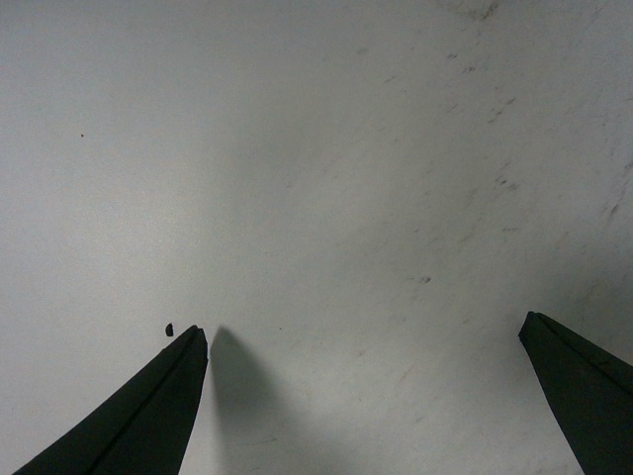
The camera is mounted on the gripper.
For the log: distance between the point at (421, 403) and the point at (574, 95)?
A. 4.2 cm
B. 2.9 cm
C. 8.8 cm
D. 6.0 cm
C.
Is the camera more than 4 cm away from the point at (379, 38)?
A. Yes
B. No
A.
Is the point at (263, 414) in excess of 5 cm from the lens?
A. No
B. Yes
B.
Give the depth of the point at (65, 312) relative to the camera.
A. 23.5 cm
B. 10.9 cm
C. 34.5 cm
D. 16.0 cm
B.
Say the depth of the point at (23, 334).
A. 6.2 cm
B. 11.0 cm
C. 3.4 cm
D. 1.9 cm
B.
How far back from the lens is the point at (59, 145)?
A. 7.0 cm
B. 11.3 cm
B.
how about the point at (421, 403), is it farther than 7 cm from the camera
A. Yes
B. No
A.
Depth reading at the point at (574, 95)?
A. 10.0 cm
B. 32.7 cm
C. 18.1 cm
A.
